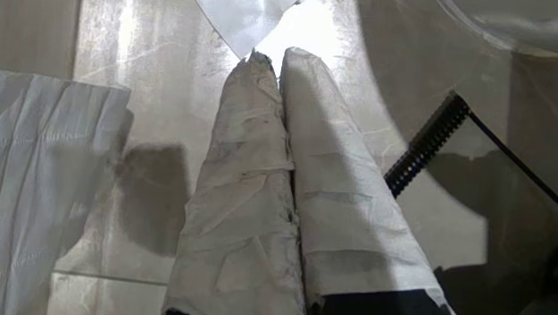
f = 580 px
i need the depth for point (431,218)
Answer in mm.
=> 654 millimetres
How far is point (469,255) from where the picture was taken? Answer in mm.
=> 660 millimetres
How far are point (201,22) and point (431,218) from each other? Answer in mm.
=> 329 millimetres
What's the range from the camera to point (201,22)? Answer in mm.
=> 607 millimetres
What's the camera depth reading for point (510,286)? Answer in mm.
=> 666 millimetres
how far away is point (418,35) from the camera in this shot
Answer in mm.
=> 639 millimetres
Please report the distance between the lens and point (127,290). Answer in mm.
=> 638 millimetres
